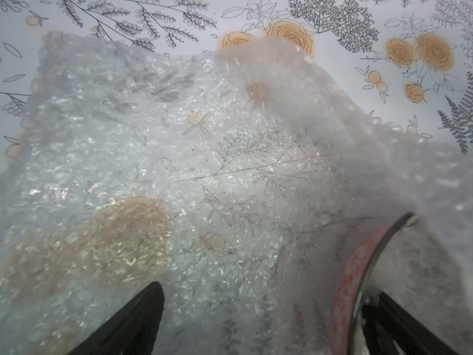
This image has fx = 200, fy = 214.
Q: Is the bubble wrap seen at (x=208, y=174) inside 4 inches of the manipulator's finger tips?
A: Yes.
